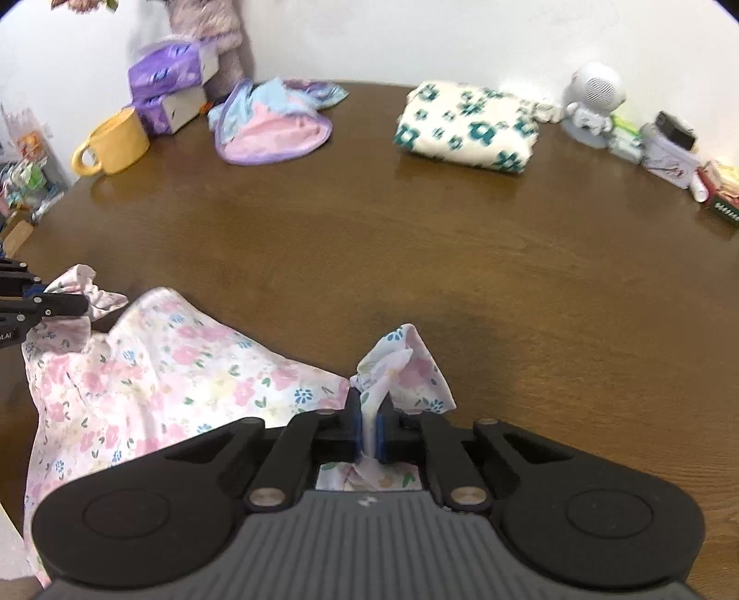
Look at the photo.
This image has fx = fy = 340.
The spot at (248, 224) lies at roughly 30.8 centimeters from the camera.
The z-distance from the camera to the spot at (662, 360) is 21.3 centimeters.
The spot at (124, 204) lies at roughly 35.4 centimeters from the camera.
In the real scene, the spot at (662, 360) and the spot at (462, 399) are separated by 19.0 centimeters, point to point.
